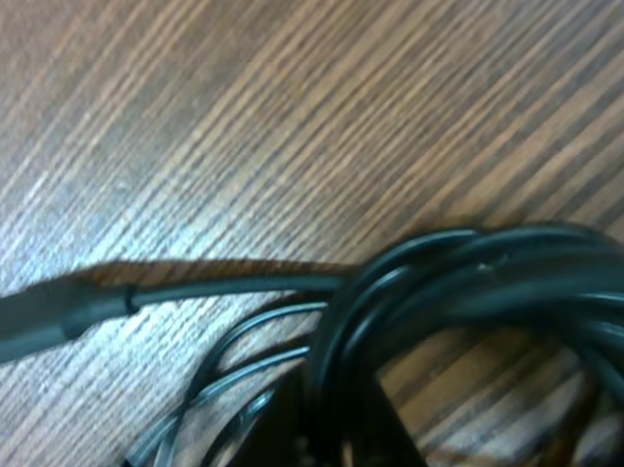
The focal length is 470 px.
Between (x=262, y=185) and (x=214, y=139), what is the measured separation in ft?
0.046

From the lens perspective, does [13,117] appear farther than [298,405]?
Yes

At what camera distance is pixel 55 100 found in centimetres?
10.4

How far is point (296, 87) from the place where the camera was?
94 millimetres

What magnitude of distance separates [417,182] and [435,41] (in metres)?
0.027

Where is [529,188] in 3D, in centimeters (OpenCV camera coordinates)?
(4.2, -0.9, 8.8)

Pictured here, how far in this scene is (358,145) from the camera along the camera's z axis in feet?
0.305

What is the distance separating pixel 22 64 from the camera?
4.12 inches

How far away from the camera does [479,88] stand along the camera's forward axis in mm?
87

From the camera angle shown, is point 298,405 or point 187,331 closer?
point 298,405

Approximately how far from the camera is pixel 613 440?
0.092m

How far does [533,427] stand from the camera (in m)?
0.094

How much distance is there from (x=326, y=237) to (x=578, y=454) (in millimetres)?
69

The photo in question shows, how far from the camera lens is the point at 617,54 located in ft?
0.266

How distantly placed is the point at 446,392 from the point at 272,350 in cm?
3.8

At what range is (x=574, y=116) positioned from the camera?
0.276ft

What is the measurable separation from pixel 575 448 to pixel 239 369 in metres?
0.073

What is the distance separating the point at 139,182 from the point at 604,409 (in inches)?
4.24

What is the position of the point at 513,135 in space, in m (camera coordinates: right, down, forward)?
(0.038, -0.019, 0.087)

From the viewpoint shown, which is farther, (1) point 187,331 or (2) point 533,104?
(1) point 187,331

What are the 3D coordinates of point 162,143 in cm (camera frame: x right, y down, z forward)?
(-3.2, -1.9, 10.1)
